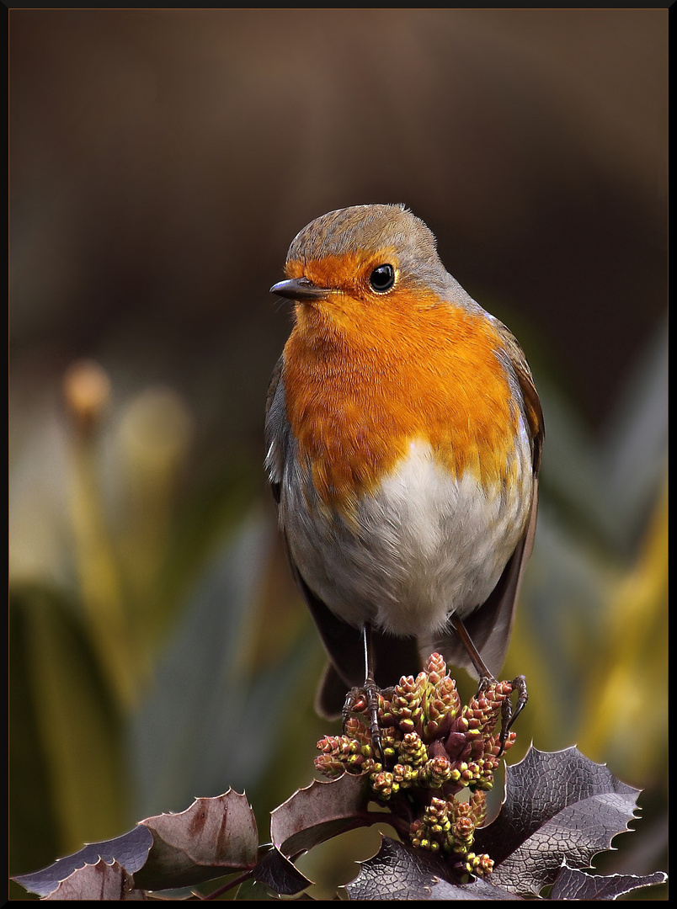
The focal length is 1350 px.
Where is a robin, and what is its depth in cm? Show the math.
Pixel: (401, 455)
Edge pixels: (375, 204), (375, 731)
Apparent size = 731 − 204 = 527 px
True size ≈ 10.8 cm
Distance from the camera = focal length × true size ÷ apparent size = 1350 × 10.8 ÷ 527 = 27.7 cm
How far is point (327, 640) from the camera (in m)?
0.32
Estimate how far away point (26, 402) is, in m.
0.33
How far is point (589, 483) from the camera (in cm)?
32.4
